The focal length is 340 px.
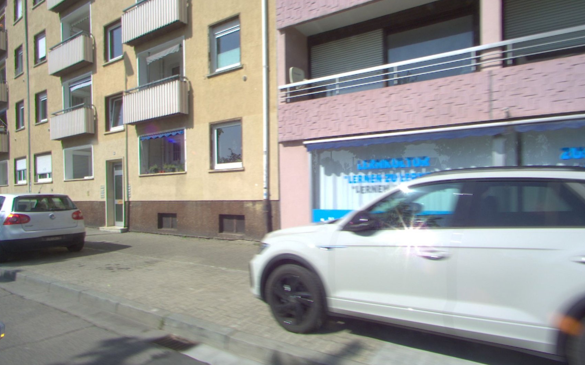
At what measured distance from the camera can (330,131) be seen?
796 cm

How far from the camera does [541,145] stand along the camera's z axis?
6106 mm

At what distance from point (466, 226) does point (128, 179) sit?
12.5m

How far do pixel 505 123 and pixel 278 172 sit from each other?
514cm

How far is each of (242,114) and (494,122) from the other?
6.21 m

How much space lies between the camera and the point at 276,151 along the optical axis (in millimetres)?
8857

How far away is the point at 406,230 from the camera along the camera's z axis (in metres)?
2.82

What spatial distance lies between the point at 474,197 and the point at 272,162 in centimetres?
671

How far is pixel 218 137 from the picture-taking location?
10355 millimetres

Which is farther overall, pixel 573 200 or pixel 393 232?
pixel 393 232

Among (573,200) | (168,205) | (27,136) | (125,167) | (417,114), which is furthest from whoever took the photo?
(27,136)

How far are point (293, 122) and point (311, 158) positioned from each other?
989mm

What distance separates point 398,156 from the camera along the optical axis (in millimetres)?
7470

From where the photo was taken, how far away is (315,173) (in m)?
9.86

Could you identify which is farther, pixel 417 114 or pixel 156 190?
pixel 156 190

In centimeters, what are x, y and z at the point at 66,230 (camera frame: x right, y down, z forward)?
(-532, 111, 808)

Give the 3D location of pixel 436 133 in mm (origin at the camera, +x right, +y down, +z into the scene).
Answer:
(2841, -925, 6597)

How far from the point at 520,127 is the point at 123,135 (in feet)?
41.3

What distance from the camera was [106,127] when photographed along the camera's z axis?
1362cm

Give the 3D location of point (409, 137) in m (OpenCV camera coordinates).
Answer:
(2.43, -0.89, 6.89)

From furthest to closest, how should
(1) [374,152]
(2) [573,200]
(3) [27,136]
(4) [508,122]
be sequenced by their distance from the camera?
(3) [27,136] > (1) [374,152] > (4) [508,122] > (2) [573,200]

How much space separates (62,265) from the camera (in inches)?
273

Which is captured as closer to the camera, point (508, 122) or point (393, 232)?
point (393, 232)
